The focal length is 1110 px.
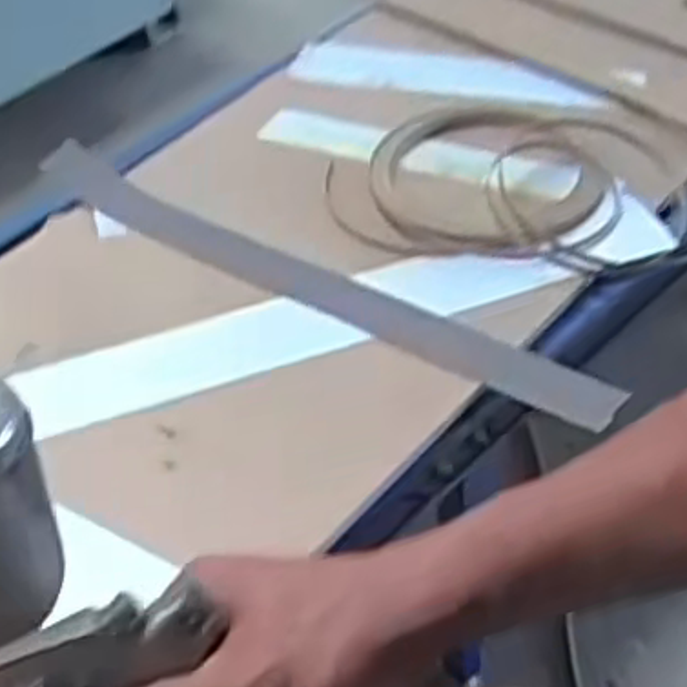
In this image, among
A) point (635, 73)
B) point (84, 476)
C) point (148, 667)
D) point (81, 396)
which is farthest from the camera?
point (635, 73)

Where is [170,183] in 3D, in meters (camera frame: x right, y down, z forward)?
(-0.230, -0.213, 1.482)

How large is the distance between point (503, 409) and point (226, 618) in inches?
32.47

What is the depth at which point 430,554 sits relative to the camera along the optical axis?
0.451m

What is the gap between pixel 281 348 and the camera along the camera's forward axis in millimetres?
1299

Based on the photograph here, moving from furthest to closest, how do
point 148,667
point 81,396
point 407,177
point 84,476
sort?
point 407,177 → point 81,396 → point 84,476 → point 148,667

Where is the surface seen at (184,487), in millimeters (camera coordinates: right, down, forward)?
(-163, 148, 1133)

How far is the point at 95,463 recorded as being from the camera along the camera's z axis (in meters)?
1.100

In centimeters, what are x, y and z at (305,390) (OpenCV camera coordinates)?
(-4.0, 5.0, 116.7)

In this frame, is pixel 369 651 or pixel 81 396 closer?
pixel 369 651

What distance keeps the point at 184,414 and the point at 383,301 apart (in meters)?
0.280

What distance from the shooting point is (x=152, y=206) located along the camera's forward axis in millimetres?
1407

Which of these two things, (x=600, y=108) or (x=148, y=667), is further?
(x=600, y=108)

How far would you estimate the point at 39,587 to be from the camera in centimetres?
45.0

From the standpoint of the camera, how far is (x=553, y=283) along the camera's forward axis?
126.7cm

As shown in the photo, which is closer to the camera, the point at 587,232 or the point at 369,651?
the point at 369,651

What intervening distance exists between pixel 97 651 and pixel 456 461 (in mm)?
819

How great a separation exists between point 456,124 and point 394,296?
342 millimetres

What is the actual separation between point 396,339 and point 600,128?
45.2 centimetres

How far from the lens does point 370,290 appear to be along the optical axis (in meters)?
1.290

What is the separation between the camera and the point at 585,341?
1283mm

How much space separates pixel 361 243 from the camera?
134.9 cm

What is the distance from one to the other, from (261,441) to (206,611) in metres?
0.726
